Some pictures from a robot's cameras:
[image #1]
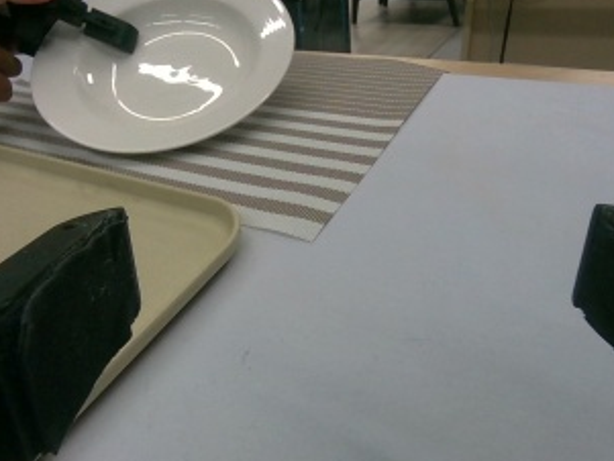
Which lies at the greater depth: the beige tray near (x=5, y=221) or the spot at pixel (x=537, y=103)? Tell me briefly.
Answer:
The spot at pixel (x=537, y=103) is deeper.
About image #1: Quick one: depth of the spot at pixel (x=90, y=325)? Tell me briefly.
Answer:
The spot at pixel (x=90, y=325) sits about 7.4cm away.
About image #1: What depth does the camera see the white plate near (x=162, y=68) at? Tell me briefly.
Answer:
Its depth is about 38.0cm.
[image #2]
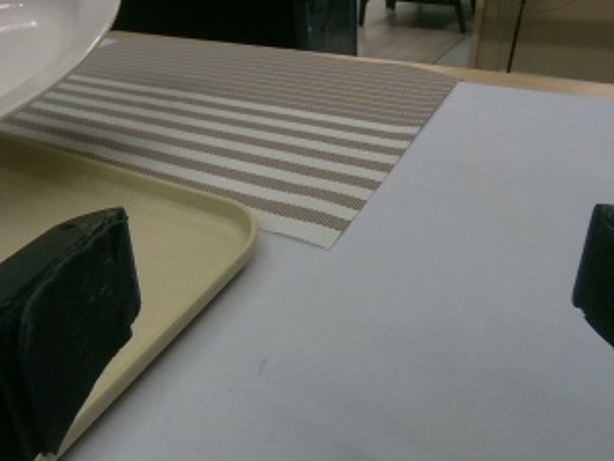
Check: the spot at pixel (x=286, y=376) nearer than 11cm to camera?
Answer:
no
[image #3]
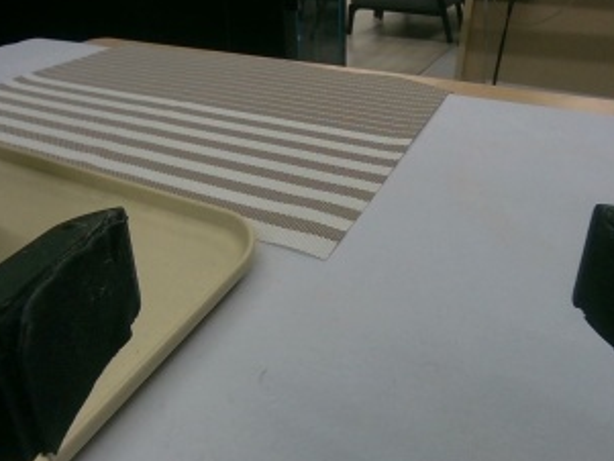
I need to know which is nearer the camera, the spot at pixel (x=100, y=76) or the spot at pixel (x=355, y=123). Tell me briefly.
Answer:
The spot at pixel (x=355, y=123), by the look of it.
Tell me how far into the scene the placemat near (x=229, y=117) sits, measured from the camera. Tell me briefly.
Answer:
38.9cm.
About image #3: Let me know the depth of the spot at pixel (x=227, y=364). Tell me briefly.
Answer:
Depth: 18.5cm.
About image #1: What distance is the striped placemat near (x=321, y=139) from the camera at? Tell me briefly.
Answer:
Roughly 32.5cm.
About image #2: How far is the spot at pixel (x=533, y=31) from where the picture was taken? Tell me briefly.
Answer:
I'd say 128.8cm.
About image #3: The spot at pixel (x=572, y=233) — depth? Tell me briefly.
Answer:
The camera is 23.7cm from the spot at pixel (x=572, y=233).
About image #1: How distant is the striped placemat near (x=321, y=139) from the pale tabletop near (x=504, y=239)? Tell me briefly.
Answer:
approx 15.7cm
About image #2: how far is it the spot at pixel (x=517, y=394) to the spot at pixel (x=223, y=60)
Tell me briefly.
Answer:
roughly 45.8cm
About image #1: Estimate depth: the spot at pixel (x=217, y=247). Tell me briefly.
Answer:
It's 23.2cm away.
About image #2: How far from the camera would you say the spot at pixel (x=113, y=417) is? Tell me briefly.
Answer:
Roughly 16.4cm.
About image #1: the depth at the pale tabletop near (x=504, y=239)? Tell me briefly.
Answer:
Approximately 21.7cm.
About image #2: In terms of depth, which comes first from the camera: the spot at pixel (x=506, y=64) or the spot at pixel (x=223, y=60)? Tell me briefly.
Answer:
Going with the spot at pixel (x=223, y=60).
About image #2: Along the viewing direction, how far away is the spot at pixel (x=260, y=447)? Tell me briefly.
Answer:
15.1cm, roughly.
